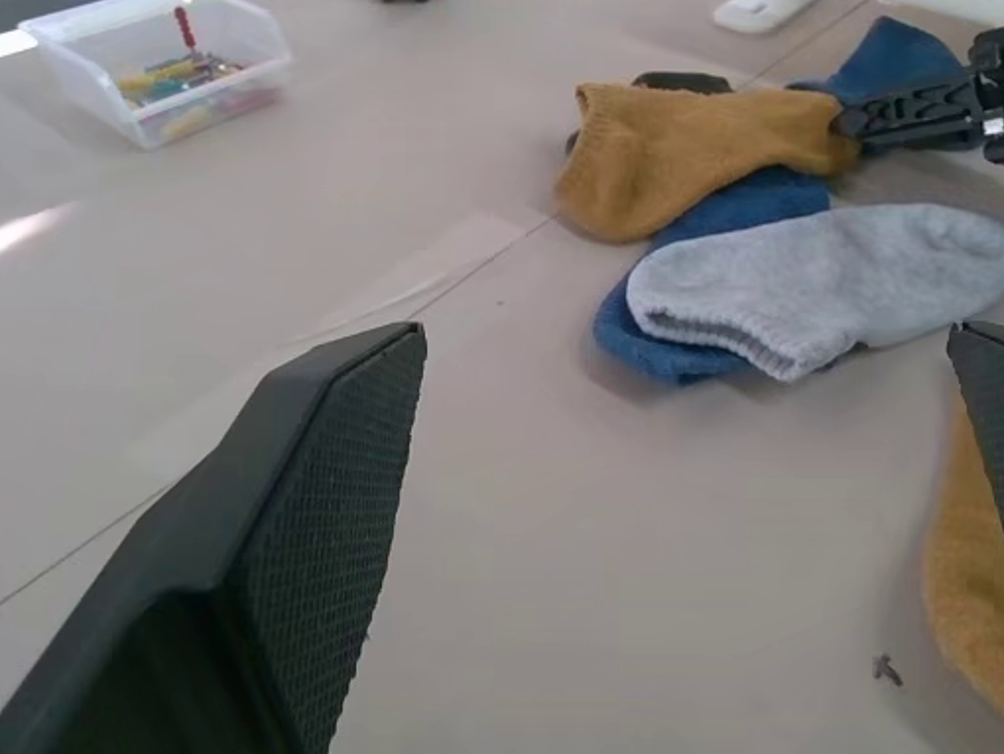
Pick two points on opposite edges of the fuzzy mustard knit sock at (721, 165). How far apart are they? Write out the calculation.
Physical size ≈ 13.9 cm
Edges: (568, 162), (842, 169)
Apparent size = √((842 − 568)² + (169 − 162)²) = 274 px
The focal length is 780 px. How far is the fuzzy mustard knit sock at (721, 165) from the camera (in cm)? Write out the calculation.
Depth = focal length × physical size ÷ apparent size = 780 × 13.9 ÷ 274 = 39.6 cm
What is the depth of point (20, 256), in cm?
33.8
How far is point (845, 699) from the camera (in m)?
0.199
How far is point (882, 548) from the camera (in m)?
0.234
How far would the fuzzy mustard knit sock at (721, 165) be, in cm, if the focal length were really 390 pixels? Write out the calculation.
Depth = focal length × physical size ÷ apparent size = 390 × 13.9 ÷ 274 = 19.8 cm
